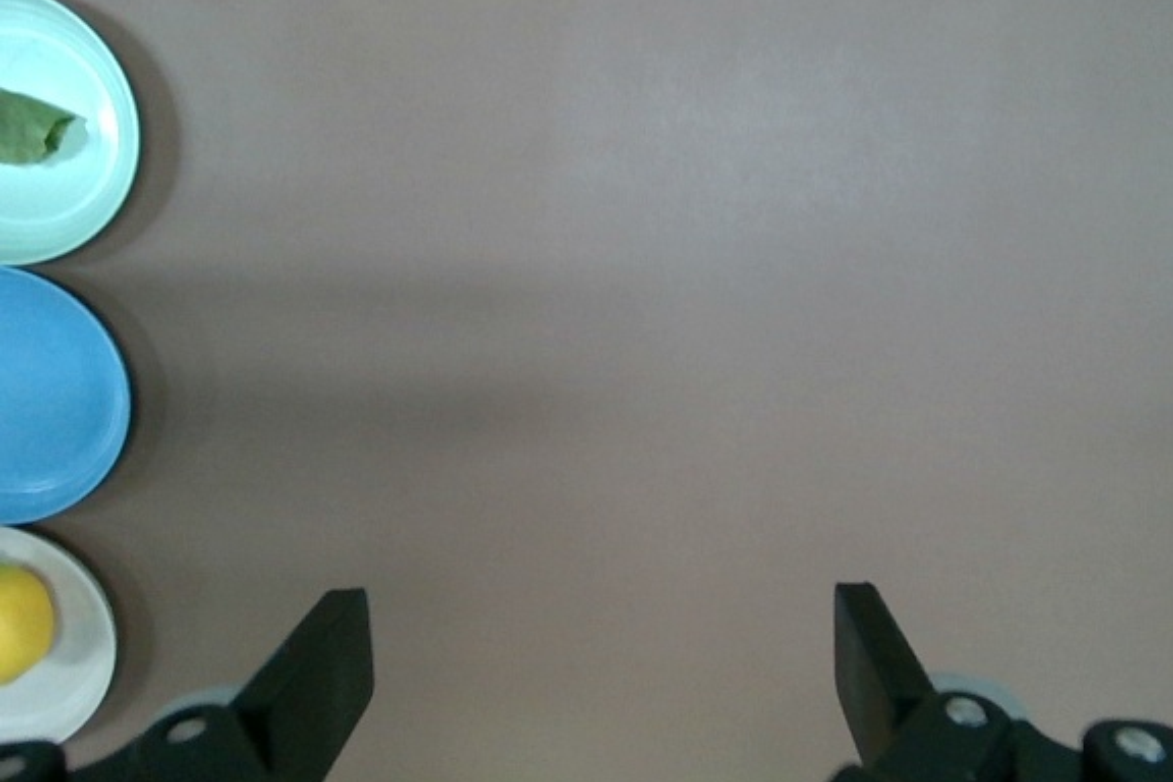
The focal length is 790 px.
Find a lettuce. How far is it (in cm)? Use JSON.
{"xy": [31, 127], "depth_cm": 55.7}
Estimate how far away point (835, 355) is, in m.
0.634
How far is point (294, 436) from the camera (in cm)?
62.1
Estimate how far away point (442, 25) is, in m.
0.583
